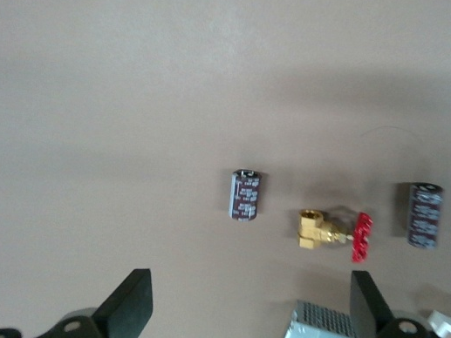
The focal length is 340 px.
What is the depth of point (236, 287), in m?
0.40
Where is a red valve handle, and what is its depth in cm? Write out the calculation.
Position in the image: (363, 225)
Edge pixels: (357, 262), (366, 214)
Apparent size = sqrt((366 - 357)^2 + (262 - 214)^2) = 49 px
Physical size: about 4.9 cm
Distance = focal length * physical size / apparent size = 340 * 4.9 / 49 = 34.0 cm
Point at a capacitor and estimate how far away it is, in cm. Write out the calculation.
Position in the image: (245, 181)
Edge pixels: (241, 221), (247, 169)
Apparent size = sqrt((247 - 241)^2 + (221 - 169)^2) = 52 px
Physical size: about 5.4 cm
Distance = focal length * physical size / apparent size = 340 * 5.4 / 52 = 35.3 cm
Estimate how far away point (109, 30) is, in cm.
33.2
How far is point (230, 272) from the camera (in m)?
0.40
